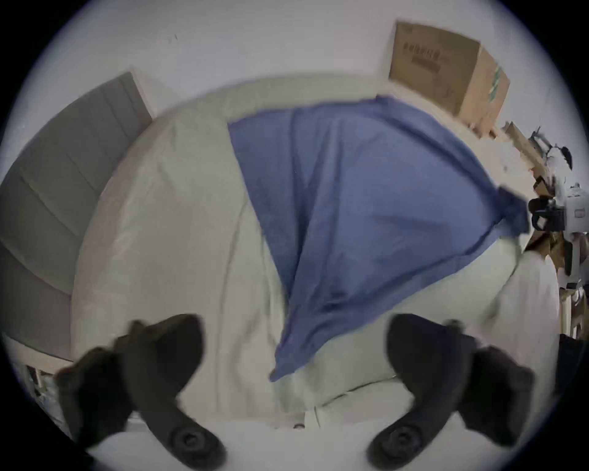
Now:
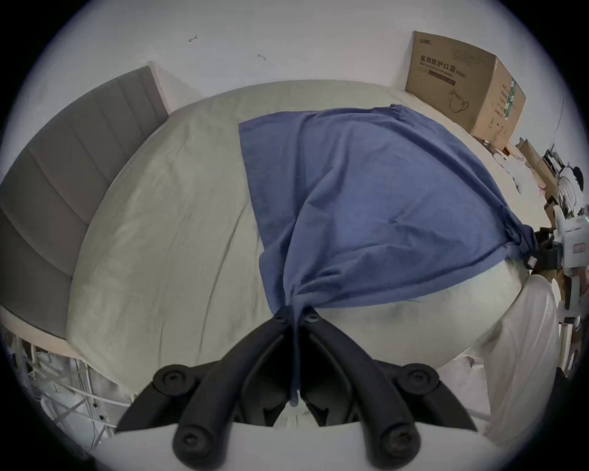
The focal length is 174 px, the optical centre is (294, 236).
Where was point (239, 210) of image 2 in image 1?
[239, 208]
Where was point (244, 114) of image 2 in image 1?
[231, 112]
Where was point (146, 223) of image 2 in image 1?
[142, 231]
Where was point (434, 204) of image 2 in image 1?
[428, 191]
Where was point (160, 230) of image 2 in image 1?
[158, 237]
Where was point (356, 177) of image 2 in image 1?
[353, 168]
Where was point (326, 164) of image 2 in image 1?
[322, 158]
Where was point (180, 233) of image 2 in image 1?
[180, 238]
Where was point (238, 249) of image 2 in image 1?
[244, 249]
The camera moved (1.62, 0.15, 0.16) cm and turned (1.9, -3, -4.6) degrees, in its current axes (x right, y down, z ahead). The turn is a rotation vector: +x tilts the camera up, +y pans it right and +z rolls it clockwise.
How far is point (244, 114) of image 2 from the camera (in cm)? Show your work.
In image 1: (231, 112)
Lens distortion: too large to triangulate
Depth by eye ≈ 41.4 cm
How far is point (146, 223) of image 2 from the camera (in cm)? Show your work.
In image 1: (142, 231)
Lens distortion: too large to triangulate
Depth by eye ≈ 22.9 cm
